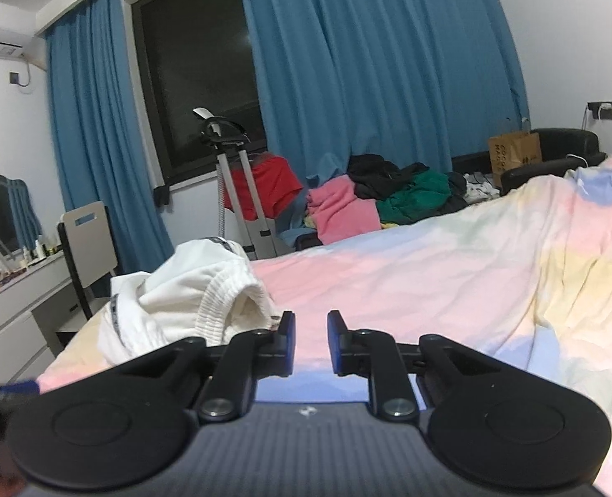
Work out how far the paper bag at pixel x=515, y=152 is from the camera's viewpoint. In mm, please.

1188

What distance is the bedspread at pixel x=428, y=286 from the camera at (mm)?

420

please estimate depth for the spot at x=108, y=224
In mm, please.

1415

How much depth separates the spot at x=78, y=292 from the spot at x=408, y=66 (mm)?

241

